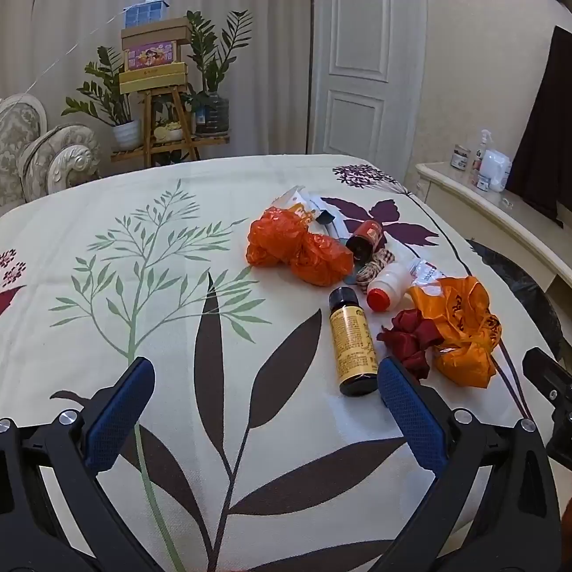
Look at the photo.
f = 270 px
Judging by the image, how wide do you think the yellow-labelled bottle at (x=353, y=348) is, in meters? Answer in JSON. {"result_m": 0.023}
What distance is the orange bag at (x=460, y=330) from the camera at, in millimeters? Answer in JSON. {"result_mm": 142}
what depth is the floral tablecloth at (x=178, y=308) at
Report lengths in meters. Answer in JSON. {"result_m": 0.187}
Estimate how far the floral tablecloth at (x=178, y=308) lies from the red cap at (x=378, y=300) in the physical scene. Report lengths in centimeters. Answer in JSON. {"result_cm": 14.0}
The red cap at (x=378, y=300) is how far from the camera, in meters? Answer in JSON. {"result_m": 0.176}
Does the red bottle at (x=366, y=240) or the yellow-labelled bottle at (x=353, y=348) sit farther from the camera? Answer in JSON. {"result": "red bottle"}
